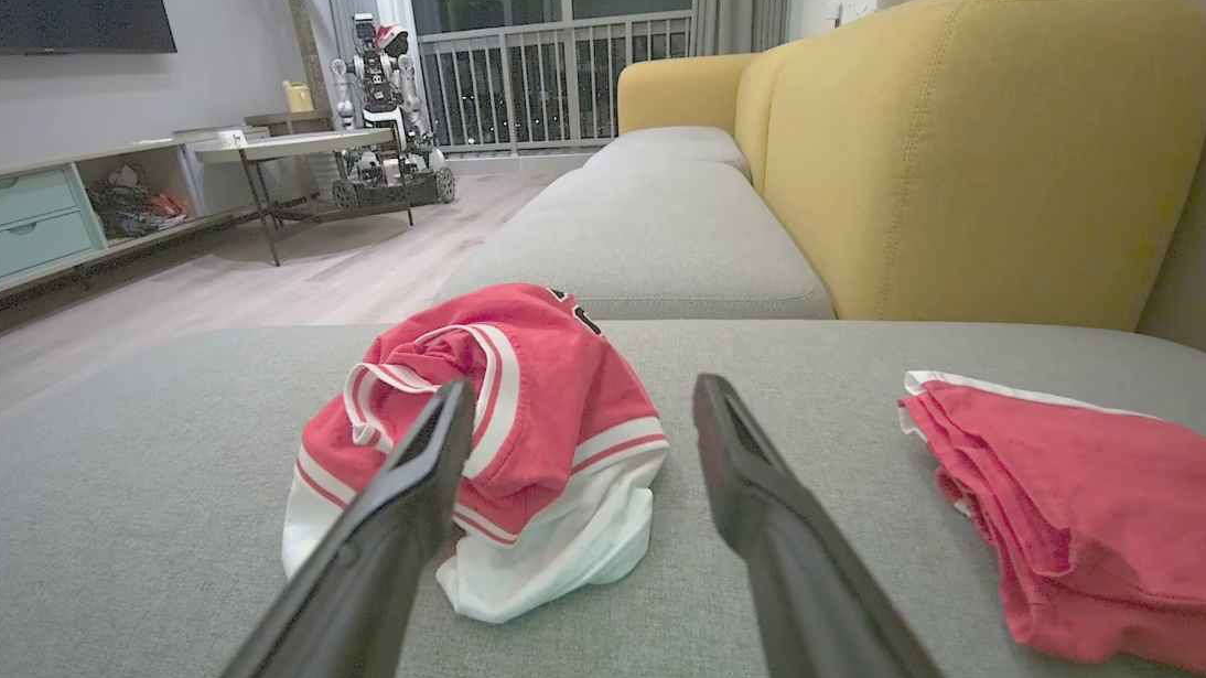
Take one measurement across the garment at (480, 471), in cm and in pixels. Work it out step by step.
Actual size ≈ 16.3 cm
Edges: (449, 601), (525, 285)
Size in the image = √((525 − 449)² + (601 − 285)²) = 325 px
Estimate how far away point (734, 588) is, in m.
0.247
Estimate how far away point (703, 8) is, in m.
3.413
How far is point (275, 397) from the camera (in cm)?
43.1
